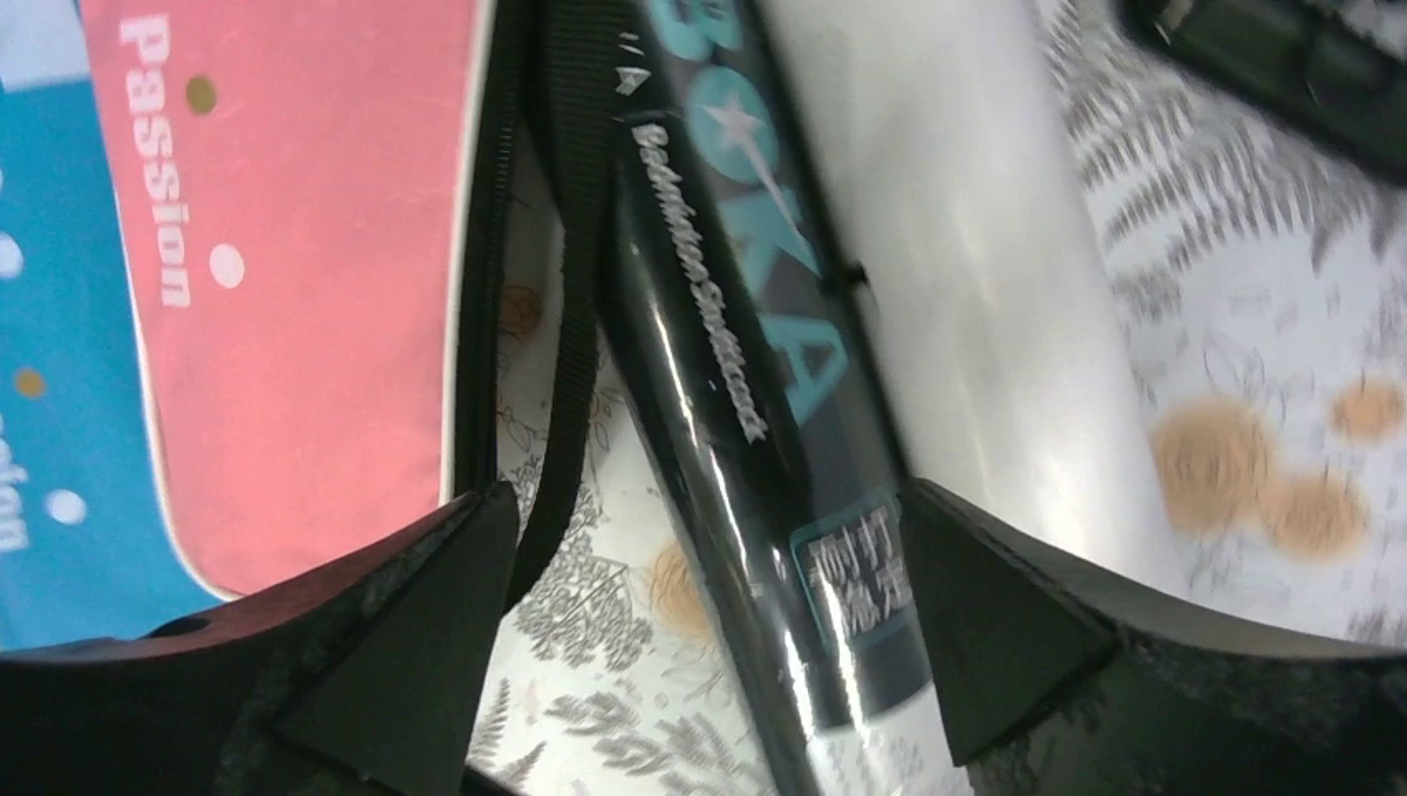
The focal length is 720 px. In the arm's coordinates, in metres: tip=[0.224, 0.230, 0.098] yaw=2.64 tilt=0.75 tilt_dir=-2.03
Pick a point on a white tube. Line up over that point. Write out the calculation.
White tube: pixel (921, 78)
Where the gripper would land: (713, 462)
Error right in the picture ≈ 0.051 m
Error up in the picture ≈ 0.093 m
Picture right, in the arm's axes = (cos(yaw), sin(yaw)) = (cos(2.64), sin(2.64)) = (-0.877, 0.481)
Picture up, in the arm's axes = (-sin(yaw), cos(yaw)) = (-0.481, -0.877)
Move = error right * picture right + error up * picture up = 0.051 * (-0.877, 0.481) + 0.093 * (-0.481, -0.877) = (-0.089, -0.057) m
Target = tip + move = (0.224, 0.230) + (-0.089, -0.057) = (0.135, 0.173) m
Distance to move = sqrt((-0.089)^2 + (-0.057)^2) = 0.106 m
Lined up before the move (within 0.02 m)? 0.106 >= 0.02, so no
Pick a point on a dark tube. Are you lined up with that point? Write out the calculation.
Dark tube: pixel (740, 352)
Where the gripper would land: (713, 462)
Error right in the picture ≈ 0.007 m
Error up in the picture ≈ 0.028 m
Picture right, in the arm's axes = (cos(yaw), sin(yaw)) = (cos(2.64), sin(2.64)) = (-0.877, 0.481)
Picture up, in the arm's axes = (-sin(yaw), cos(yaw)) = (-0.481, -0.877)
Move = error right * picture right + error up * picture up = 0.007 * (-0.877, 0.481) + 0.028 * (-0.481, -0.877) = (-0.020, -0.021) m
Target = tip + move = (0.224, 0.230) + (-0.020, -0.021) = (0.204, 0.209) m
Distance to move = sqrt((-0.020)^2 + (-0.021)^2) = 0.029 m
Lined up (within 0.02 m)? 0.029 >= 0.02, so no
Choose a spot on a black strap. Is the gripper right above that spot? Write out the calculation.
Black strap: pixel (578, 169)
Where the gripper would land: (713, 462)
Error right in the picture ≈ -0.031 m
Error up in the picture ≈ 0.072 m
Picture right, in the arm's axes = (cos(yaw), sin(yaw)) = (cos(2.64), sin(2.64)) = (-0.877, 0.481)
Picture up, in the arm's axes = (-sin(yaw), cos(yaw)) = (-0.481, -0.877)
Move = error right * picture right + error up * picture up = -0.031 * (-0.877, 0.481) + 0.072 * (-0.481, -0.877) = (-0.007, -0.078) m
Target = tip + move = (0.224, 0.230) + (-0.007, -0.078) = (0.217, 0.152) m
Distance to move = sqrt((-0.007)^2 + (-0.078)^2) = 0.078 m
Lined up (within 0.02 m)? 0.078 >= 0.02, so no
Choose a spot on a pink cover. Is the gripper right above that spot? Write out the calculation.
Pink cover: pixel (281, 106)
Where the gripper would land: (713, 462)
Error right in the picture ≈ -0.101 m
Error up in the picture ≈ 0.087 m
Picture right, in the arm's axes = (cos(yaw), sin(yaw)) = (cos(2.64), sin(2.64)) = (-0.877, 0.481)
Picture up, in the arm's axes = (-sin(yaw), cos(yaw)) = (-0.481, -0.877)
Move = error right * picture right + error up * picture up = -0.101 * (-0.877, 0.481) + 0.087 * (-0.481, -0.877) = (0.047, -0.125) m
Target = tip + move = (0.224, 0.230) + (0.047, -0.125) = (0.271, 0.105) m
Distance to move = sqrt(0.047^2 + (-0.125)^2) = 0.134 m
Lined up (within 0.02 m)? 0.134 >= 0.02, so no
